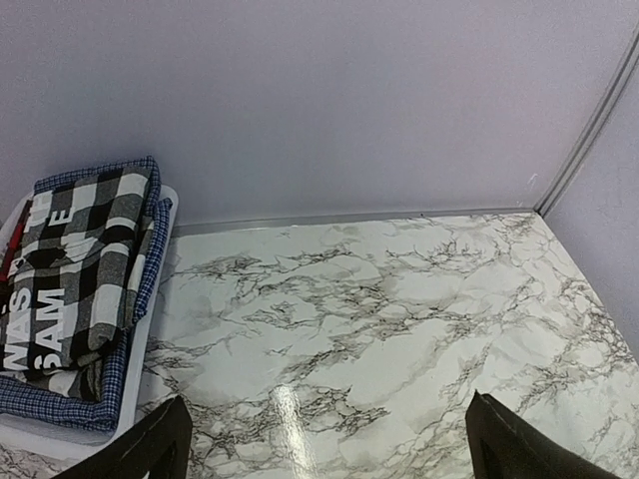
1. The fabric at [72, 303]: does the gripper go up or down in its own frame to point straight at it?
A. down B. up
A.
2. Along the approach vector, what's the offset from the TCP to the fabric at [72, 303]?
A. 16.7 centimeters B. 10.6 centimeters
A.
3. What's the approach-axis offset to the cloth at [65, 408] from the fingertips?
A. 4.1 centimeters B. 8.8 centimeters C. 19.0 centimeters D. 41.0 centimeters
B.
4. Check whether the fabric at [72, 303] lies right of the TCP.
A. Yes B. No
B.
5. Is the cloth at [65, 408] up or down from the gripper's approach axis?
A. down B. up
A.
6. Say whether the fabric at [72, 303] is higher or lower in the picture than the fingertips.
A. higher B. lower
A.
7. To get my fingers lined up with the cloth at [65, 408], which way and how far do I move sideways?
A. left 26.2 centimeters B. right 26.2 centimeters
A.
